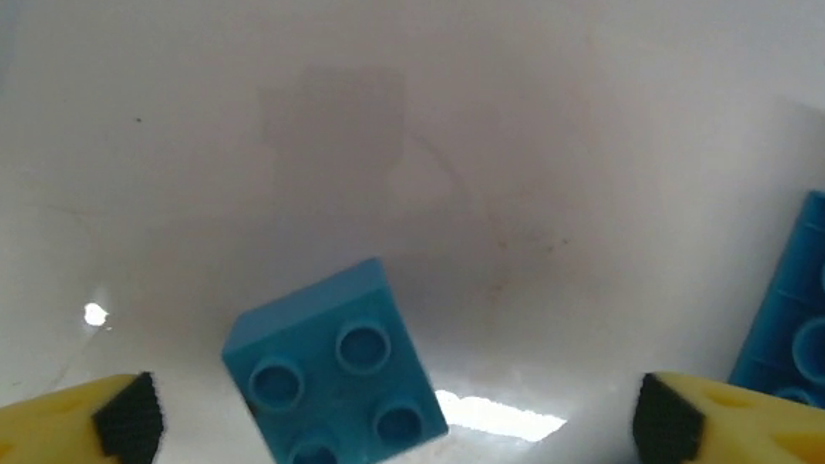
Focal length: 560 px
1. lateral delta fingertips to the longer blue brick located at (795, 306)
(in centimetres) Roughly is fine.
For the longer blue brick located at (795, 306): 9 cm to the right.
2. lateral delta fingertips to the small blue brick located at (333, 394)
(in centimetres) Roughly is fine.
For the small blue brick located at (333, 394): 1 cm to the left.
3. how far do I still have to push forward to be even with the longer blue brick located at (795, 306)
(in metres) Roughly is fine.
0.03 m or so.
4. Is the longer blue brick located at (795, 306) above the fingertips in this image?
Yes.
